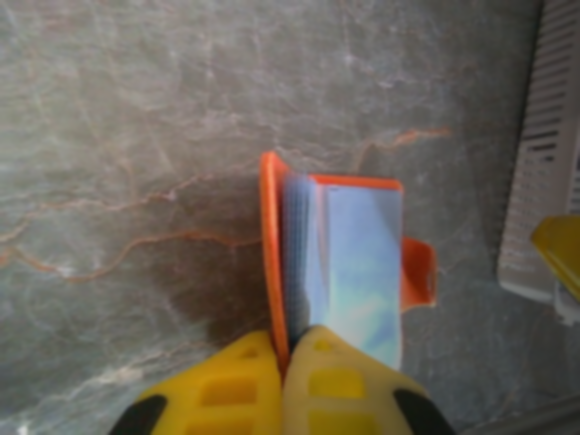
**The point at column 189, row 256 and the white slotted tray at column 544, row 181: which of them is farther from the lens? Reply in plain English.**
Of the pair the point at column 189, row 256 and the white slotted tray at column 544, row 181, the one farther out is the white slotted tray at column 544, row 181.

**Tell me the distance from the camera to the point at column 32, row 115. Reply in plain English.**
The distance between the lens and the point at column 32, row 115 is 4.0 in.

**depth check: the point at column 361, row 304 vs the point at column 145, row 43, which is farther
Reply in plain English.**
Of the point at column 361, row 304 and the point at column 145, row 43, the more distant from the viewpoint is the point at column 361, row 304.

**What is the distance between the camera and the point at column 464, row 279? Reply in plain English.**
In this image, the depth of the point at column 464, row 279 is roughly 9.2 in.

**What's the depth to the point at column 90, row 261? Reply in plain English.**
The range from the camera to the point at column 90, row 261 is 4.4 in.

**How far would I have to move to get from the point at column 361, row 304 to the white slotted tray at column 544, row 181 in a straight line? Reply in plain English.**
Between the point at column 361, row 304 and the white slotted tray at column 544, row 181, the distance is 6.7 in.

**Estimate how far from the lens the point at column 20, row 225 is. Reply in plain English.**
The distance between the lens and the point at column 20, row 225 is 4.0 in.

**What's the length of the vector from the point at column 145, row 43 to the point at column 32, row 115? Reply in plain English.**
The distance separating the point at column 145, row 43 and the point at column 32, row 115 is roughly 1.7 in.

